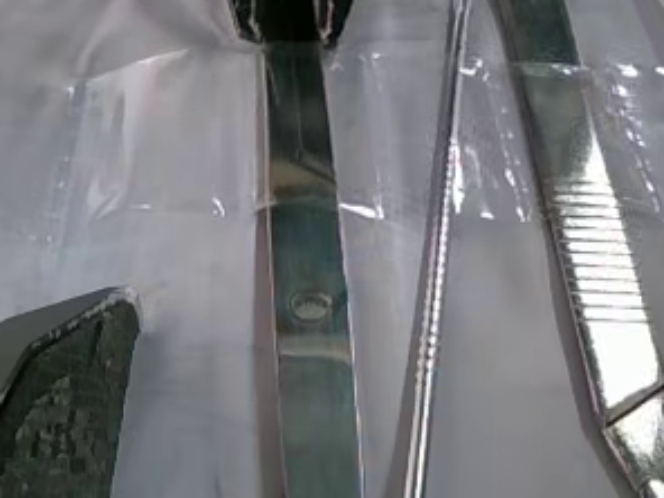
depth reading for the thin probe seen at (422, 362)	9.9 cm.
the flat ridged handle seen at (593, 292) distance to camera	10.4 cm.
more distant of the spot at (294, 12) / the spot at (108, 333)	The spot at (294, 12).
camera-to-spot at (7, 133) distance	12.3 cm.
